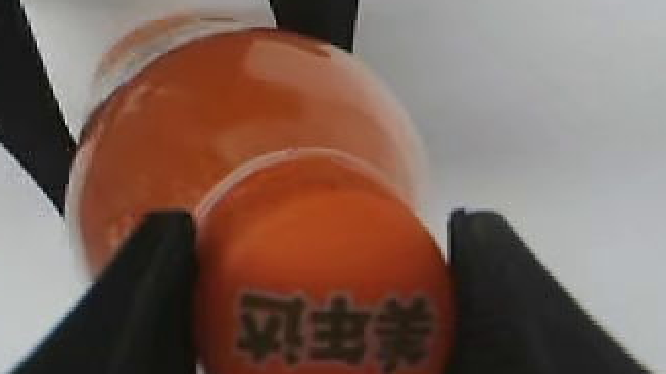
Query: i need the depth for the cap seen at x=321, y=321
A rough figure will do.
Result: 11 cm
